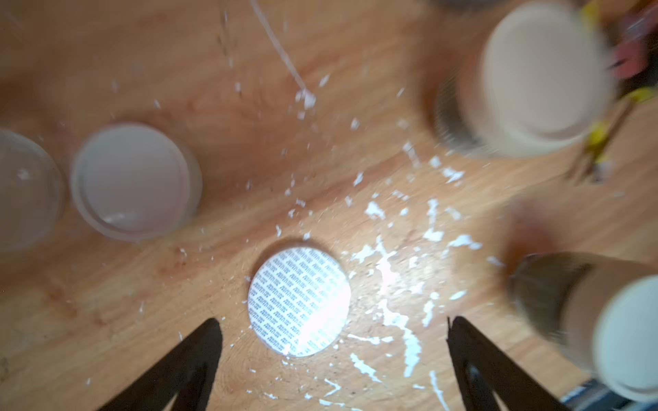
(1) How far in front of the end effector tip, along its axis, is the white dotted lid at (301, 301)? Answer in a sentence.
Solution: I'd say 7 cm.
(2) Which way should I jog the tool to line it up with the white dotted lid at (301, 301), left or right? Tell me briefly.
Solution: Looks like left.
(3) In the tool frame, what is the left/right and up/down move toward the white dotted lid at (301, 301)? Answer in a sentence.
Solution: It's 3 cm to the left and 7 cm down.
